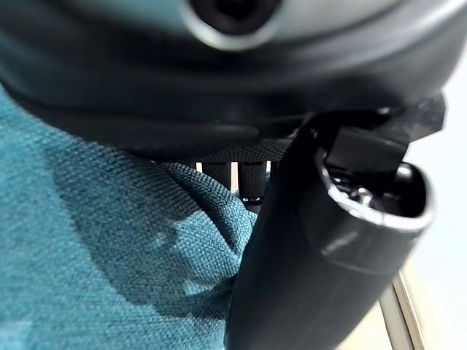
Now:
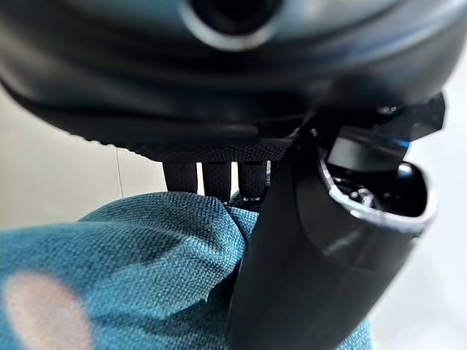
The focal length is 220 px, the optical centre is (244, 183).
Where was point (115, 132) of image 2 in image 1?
on the gripper
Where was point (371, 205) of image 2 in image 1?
on the gripper
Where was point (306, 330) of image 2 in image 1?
on the gripper
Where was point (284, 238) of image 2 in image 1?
on the gripper
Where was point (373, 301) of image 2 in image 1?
on the gripper
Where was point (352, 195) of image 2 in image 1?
on the gripper
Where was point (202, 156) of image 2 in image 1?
on the gripper
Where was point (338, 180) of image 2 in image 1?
on the gripper
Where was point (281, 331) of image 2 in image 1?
on the gripper
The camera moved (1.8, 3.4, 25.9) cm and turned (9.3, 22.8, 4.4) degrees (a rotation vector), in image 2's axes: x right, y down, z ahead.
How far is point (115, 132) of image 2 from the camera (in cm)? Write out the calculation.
Match in image 1: it moves with the camera, so can't triangulate
Estimated depth: about 6.4 cm
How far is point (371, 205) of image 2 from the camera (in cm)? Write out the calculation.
Match in image 1: it moves with the camera, so can't triangulate
Estimated depth: about 5.6 cm
